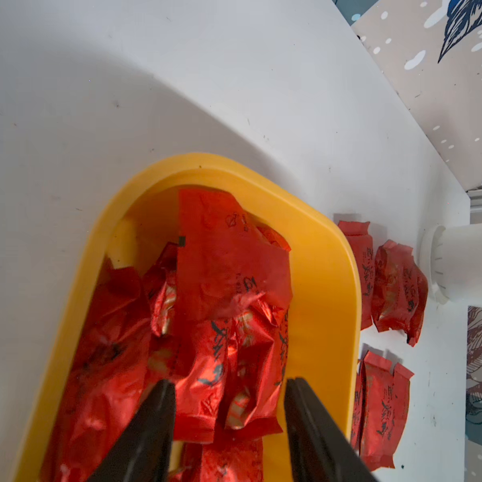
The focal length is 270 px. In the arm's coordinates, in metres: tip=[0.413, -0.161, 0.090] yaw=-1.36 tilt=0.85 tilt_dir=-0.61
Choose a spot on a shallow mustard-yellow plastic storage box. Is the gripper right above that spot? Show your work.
Shallow mustard-yellow plastic storage box: at (321, 286)
Where the gripper would land: (203, 371)
Error right in the image ≈ 0.102 m
Error up in the image ≈ 0.024 m
Image right, in the arm's axes = (cos(yaw), sin(yaw)) = (cos(-1.36), sin(-1.36)) = (0.209, -0.978)
Image up, in the arm's axes = (-sin(yaw), cos(yaw)) = (0.978, 0.209)
Move = error right × image right + error up × image up = 0.102 × (0.209, -0.978) + 0.024 × (0.978, 0.209) = (0.045, -0.095) m
Target = tip + move = (0.413, -0.161) + (0.045, -0.095) = (0.458, -0.256) m
Length of the move = √(0.045² + (-0.095)²) = 0.105 m
Lined up (within 0.02 m)? 0.105 ≥ 0.02, so no
